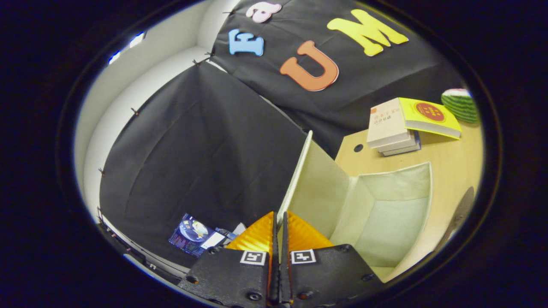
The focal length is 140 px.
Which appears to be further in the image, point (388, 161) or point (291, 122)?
point (291, 122)

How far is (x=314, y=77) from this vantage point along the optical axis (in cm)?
67.4

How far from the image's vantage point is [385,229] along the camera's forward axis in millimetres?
260

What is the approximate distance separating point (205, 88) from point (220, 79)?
0.15m

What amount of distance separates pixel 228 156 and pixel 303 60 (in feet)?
2.86

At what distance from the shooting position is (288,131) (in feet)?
3.32

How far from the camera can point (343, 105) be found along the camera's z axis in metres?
0.72

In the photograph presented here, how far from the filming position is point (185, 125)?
823mm

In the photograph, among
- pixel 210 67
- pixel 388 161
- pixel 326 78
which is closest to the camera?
pixel 388 161

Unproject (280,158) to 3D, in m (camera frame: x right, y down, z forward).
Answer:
(0.011, -0.009, 1.019)

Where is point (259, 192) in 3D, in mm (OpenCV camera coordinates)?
(-144, 278, 1008)

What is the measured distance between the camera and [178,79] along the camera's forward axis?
77.5cm

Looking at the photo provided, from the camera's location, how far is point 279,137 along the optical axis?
1005 millimetres

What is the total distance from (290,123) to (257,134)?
0.27m

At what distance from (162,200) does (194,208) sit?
0.895ft

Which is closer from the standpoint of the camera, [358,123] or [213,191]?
[358,123]

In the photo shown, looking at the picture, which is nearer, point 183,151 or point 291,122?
point 183,151

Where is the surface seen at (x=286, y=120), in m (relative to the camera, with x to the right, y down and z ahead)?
(0.053, -0.328, 1.003)

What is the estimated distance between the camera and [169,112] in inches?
30.21

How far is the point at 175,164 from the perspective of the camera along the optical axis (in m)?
0.79

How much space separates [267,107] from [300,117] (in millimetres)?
260

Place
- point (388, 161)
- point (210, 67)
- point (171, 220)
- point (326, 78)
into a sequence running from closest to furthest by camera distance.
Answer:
point (388, 161) < point (326, 78) < point (171, 220) < point (210, 67)

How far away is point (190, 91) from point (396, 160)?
4.519 feet
